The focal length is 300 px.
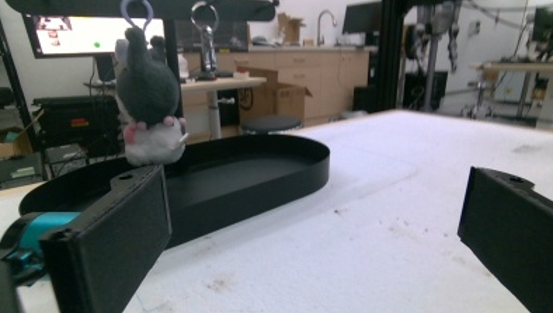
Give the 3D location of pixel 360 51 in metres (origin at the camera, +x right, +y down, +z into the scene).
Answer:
(0.989, -1.246, 3.581)

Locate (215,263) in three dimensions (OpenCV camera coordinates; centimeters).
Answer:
(-4.1, 7.1, 20.3)

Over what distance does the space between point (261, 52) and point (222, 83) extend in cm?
135.5

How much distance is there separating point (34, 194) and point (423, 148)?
0.465 m

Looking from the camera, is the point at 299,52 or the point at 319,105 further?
the point at 319,105

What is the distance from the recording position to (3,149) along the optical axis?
184.7 cm

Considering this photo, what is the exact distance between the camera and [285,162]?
1.306ft

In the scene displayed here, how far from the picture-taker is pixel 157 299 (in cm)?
17.3

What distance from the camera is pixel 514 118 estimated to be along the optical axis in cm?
349.9

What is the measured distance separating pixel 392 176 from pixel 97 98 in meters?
2.592

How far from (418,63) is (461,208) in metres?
4.135

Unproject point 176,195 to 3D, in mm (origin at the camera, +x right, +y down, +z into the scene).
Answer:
(-102, 40, 309)

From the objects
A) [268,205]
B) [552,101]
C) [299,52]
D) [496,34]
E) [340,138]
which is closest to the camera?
[268,205]

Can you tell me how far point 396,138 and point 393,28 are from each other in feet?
4.151

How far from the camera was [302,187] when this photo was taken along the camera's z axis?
11.63 inches

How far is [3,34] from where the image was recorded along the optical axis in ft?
6.816

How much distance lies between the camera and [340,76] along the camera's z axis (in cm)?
351.6

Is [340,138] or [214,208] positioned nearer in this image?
[214,208]

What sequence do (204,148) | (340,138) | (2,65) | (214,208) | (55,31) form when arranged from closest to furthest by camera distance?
1. (214,208)
2. (204,148)
3. (340,138)
4. (55,31)
5. (2,65)

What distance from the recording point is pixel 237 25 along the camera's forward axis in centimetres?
192.6

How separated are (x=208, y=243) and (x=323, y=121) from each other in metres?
3.407

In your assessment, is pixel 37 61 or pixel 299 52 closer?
pixel 37 61

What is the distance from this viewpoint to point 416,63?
13.536 feet
